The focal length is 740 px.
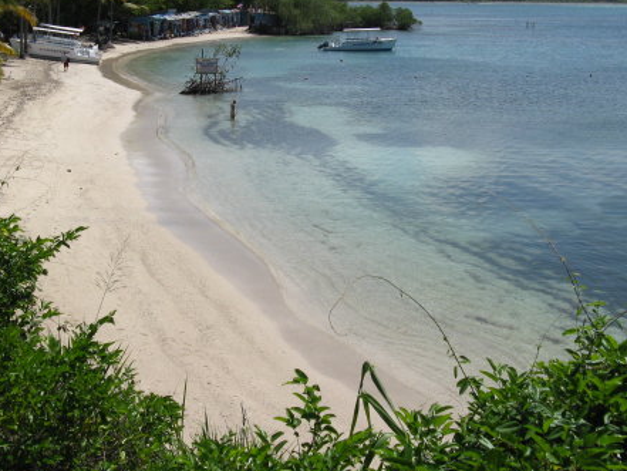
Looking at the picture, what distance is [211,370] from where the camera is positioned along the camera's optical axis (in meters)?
11.9

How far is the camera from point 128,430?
17.9 ft

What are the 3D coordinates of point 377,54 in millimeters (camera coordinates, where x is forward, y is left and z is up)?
(76743, -6658, 18848)

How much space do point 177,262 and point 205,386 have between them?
565cm

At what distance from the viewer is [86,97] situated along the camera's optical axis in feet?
124

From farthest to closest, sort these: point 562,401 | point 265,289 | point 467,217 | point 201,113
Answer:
point 201,113 > point 467,217 > point 265,289 > point 562,401

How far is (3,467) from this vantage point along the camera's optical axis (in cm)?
474

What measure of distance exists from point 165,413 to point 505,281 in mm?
12106

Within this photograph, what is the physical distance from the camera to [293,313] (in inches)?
576

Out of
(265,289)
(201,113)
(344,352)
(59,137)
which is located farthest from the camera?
(201,113)

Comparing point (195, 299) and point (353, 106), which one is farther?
point (353, 106)

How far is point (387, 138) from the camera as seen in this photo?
32916 mm

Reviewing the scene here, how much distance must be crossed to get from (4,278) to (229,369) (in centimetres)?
517

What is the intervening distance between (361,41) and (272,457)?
253 feet

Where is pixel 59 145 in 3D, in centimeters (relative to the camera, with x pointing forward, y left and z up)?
(2624, 922, 325)

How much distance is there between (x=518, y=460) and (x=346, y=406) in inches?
309

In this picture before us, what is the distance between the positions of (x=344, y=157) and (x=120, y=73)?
27.6 meters

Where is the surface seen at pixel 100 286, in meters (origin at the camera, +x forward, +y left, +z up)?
(14.51, 4.24, -1.02)

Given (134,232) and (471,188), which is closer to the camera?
(134,232)

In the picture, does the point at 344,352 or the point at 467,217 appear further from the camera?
the point at 467,217

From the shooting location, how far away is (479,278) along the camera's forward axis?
16658 mm

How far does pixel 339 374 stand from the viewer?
40.3 feet

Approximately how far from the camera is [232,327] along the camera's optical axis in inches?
537
